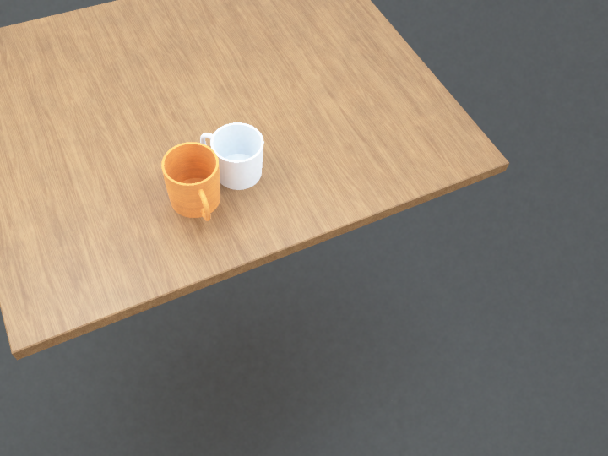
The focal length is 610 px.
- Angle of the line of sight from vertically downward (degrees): 34
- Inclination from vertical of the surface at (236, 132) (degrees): 2
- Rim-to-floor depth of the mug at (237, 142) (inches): 3
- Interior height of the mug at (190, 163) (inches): 4
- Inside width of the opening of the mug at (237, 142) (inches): 4
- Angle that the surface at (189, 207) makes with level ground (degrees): 88
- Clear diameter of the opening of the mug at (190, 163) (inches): 4
